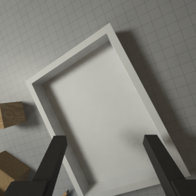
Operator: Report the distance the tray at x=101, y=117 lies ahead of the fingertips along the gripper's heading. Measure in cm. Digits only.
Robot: 4.7
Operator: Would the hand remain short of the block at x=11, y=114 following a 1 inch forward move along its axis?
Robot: Yes.
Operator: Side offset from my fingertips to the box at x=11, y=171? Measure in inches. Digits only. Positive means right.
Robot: -5.4
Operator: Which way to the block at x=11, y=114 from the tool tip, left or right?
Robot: left
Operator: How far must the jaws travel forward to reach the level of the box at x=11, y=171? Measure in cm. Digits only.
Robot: 3.0
